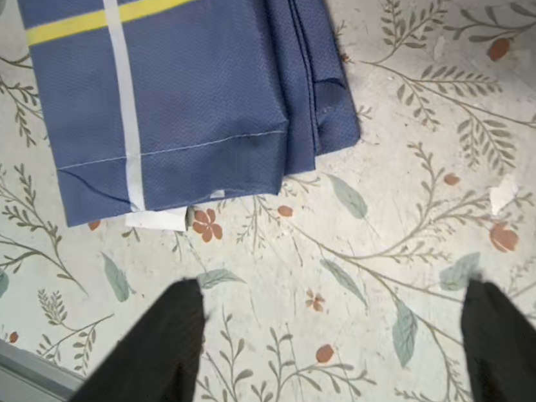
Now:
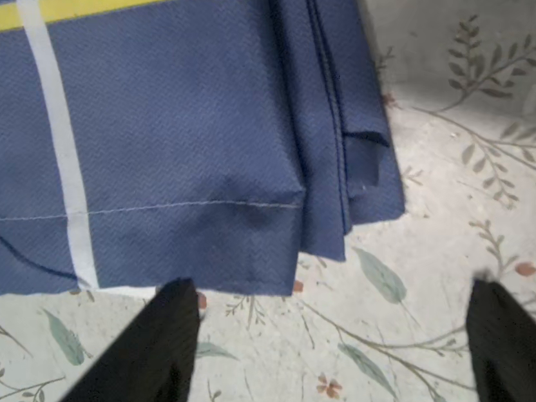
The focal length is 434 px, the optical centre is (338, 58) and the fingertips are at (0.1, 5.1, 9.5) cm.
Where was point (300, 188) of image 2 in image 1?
[284, 119]
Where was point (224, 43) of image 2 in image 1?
[233, 23]
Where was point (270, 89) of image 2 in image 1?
[262, 49]
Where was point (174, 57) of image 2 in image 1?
[203, 37]
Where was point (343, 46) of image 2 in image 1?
[311, 20]
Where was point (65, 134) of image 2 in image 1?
[129, 98]
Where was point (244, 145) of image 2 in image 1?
[246, 93]
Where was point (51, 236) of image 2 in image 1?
[115, 172]
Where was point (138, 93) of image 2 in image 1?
[178, 66]
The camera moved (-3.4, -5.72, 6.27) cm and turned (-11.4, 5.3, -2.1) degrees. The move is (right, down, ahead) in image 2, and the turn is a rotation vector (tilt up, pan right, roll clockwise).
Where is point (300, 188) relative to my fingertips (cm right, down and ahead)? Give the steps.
Match in image 1: (284, 119)
Lens distortion: small
With the camera's turn undone = (284, 119) rotated by (11.4, -5.3, 2.1) degrees = (242, 30)
Parallax in y = 30 - 188 = -158 px
Pixels from centre = 30 - 58 = -28 px
Depth = (focal length * move down - pixels from centre * move ahead) / parallax = (434 * (-5.72) - (-28) * 6.27) / (-158) = (-2482.48 - (-175.56)) / (-158) = -2306.92 / (-158) = 14.6 cm
Right of the camera ≈ -1.3 cm
Down from the camera ≈ 4.1 cm
Offset = (right, down, depth) - fingertips = (-1.3, 4.1, 14.6) - (0.1, 5.1, 9.5) = (-1.4, -1.0, 5.1) cm
Is that point where the fingertips would close? no
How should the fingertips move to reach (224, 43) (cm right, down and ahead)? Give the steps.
Match in image 1: (233, 23)
Lens distortion: small
With the camera's turn undone = (233, 23) rotated by (11.4, -5.3, 2.1) degrees = (187, -74)
Parallax in y = -74 - 43 = -117 px
Pixels from centre = -74 - 58 = -132 px
Depth = (focal length * move down - pixels from centre * move ahead) / parallax = (434 * (-5.72) - (-132) * 6.27) / (-117) = (-2482.48 - (-827.64)) / (-117) = -1654.84 / (-117) = 14.1 cm
Right of the camera = (x - centre x) * depth / focal length = (224 - 338) * 14.1 / 434 = -3.7 cm
Down from the camera = (y - centre y) * depth / focal length = (43 - 58) * 14.1 / 434 = -0.5 cm
Offset = (right, down, depth) - fingertips = (-3.7, -0.5, 14.1) - (0.1, 5.1, 9.5) = (-3.8, -5.6, 4.6) cm
Is that point where the fingertips would close? no
